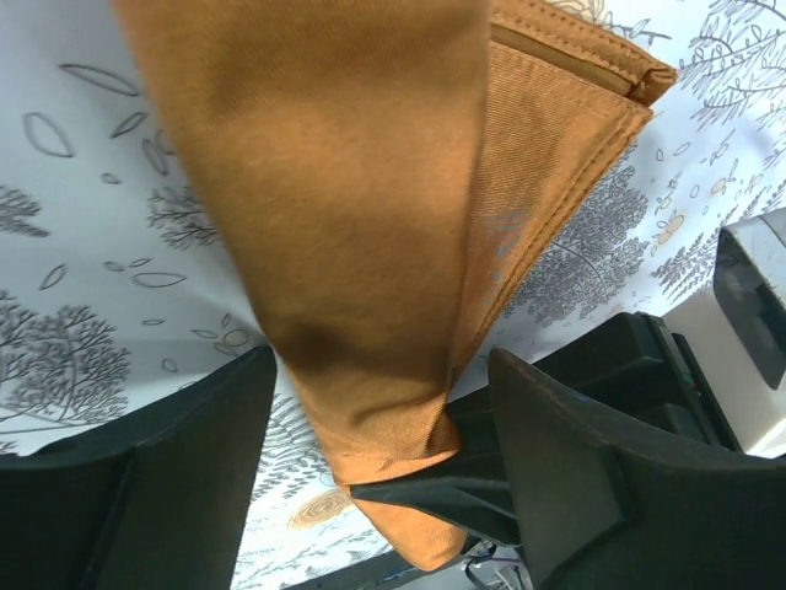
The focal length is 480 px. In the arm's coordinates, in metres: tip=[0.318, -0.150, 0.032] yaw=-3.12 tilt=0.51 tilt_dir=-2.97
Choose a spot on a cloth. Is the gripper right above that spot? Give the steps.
Cloth: pixel (332, 125)
Going straight down, the gripper lands at: (378, 357)
Error right in the picture ≈ -0.005 m
Error up in the picture ≈ 0.073 m
Picture right, in the arm's axes = (cos(yaw), sin(yaw)) = (cos(-3.12), sin(-3.12)) = (-1.000, -0.022)
Picture up, in the arm's axes = (-sin(yaw), cos(yaw)) = (0.022, -1.000)
Move = error right * picture right + error up * picture up = -0.005 * (-1.000, -0.022) + 0.073 * (0.022, -1.000) = (0.007, -0.073) m
Target = tip + move = (0.318, -0.150) + (0.007, -0.073) = (0.325, -0.223) m
Length of the move = sqrt(0.007^2 + (-0.073)^2) = 0.073 m
Lined up (within 0.02 m)? 0.073 >= 0.02, so no
